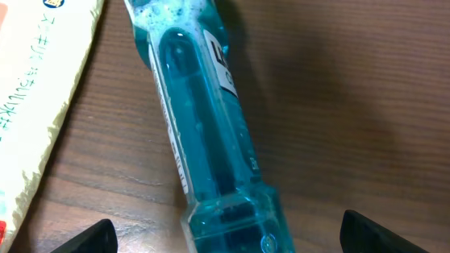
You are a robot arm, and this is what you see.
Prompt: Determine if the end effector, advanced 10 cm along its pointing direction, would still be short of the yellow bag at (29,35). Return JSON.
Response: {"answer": false}

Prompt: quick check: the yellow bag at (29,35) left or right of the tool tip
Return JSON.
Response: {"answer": "left"}

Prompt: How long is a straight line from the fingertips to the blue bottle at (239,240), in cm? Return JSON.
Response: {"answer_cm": 1.3}

